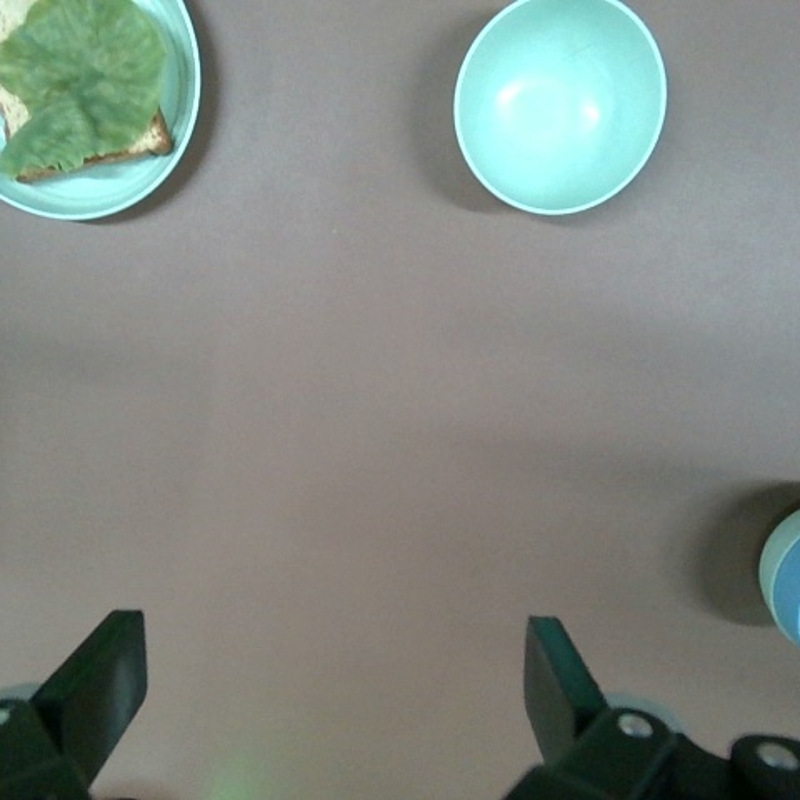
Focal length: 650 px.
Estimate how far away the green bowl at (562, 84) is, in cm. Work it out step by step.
Actual span: about 13.5 cm
Edge pixels: (454, 107), (665, 107)
Span in the image = 665 - 454 = 211 px
Distance from the camera = focal length * actual span / span in the image = 650 * 13.5 / 211 = 41.6 cm
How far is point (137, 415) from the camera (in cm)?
53.1
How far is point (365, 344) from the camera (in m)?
0.509
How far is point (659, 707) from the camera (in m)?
0.596
